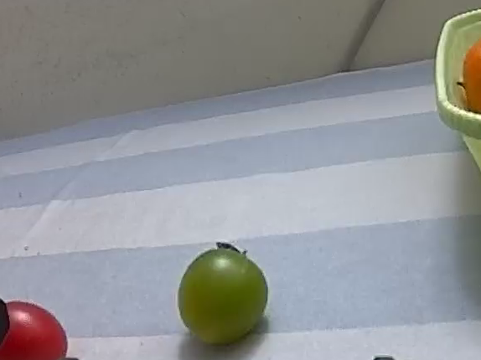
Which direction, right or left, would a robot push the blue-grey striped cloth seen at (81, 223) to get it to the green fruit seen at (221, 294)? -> right
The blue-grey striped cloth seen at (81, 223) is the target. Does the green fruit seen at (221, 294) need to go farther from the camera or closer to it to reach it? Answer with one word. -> farther
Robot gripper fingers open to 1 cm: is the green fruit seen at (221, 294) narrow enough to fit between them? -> nope
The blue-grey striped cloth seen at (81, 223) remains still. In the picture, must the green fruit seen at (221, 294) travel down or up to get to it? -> up
